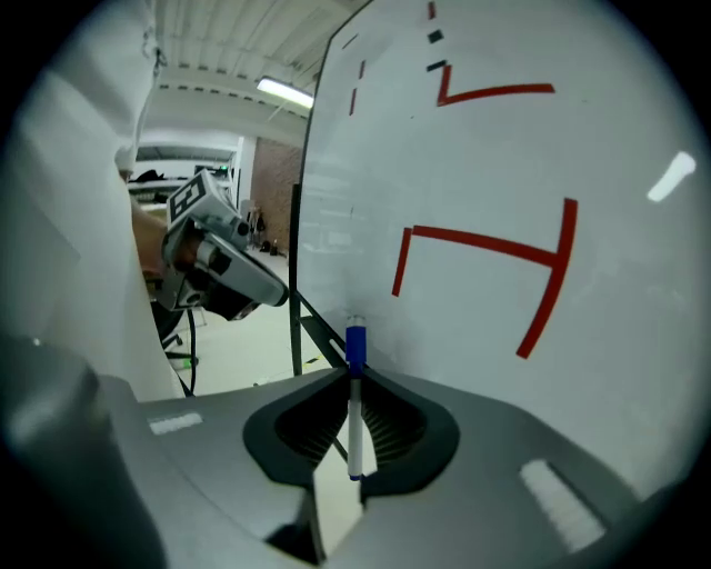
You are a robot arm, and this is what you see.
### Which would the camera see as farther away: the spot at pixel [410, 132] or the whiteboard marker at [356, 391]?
spot at pixel [410, 132]

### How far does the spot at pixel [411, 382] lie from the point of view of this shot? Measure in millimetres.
80

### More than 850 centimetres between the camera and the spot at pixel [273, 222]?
Nope

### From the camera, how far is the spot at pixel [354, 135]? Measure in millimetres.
220

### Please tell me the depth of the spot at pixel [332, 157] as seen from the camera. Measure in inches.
10.8

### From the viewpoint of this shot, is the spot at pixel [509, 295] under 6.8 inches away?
Yep

